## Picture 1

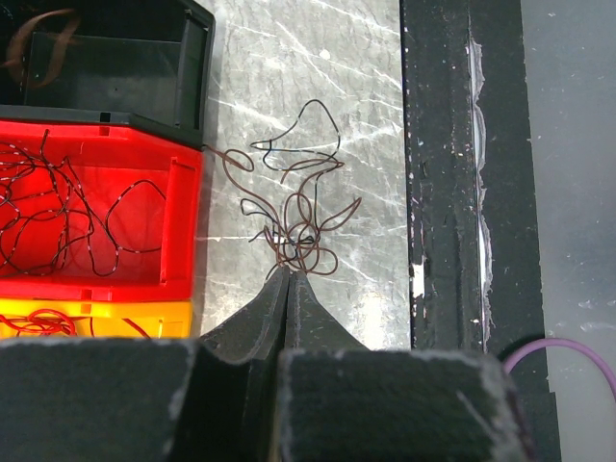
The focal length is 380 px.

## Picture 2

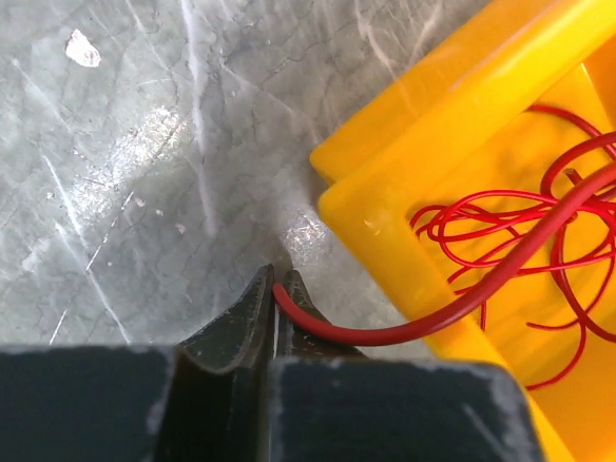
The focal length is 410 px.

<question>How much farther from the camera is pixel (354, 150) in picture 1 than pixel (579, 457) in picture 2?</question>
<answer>18.9 centimetres</answer>
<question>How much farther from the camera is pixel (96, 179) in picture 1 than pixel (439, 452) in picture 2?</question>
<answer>30.0 centimetres</answer>
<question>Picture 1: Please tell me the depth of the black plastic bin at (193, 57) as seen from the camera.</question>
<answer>About 30.7 centimetres</answer>
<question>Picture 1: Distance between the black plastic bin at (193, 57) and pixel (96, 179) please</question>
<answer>About 13.5 centimetres</answer>
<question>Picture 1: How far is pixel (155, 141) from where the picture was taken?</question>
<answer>About 27.6 centimetres</answer>
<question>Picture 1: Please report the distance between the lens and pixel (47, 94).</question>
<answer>About 33.5 centimetres</answer>
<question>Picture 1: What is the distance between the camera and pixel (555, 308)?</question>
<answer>About 33.7 centimetres</answer>
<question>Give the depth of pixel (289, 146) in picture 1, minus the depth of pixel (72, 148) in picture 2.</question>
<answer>21.5 centimetres</answer>
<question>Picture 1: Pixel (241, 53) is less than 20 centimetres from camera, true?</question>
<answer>No</answer>
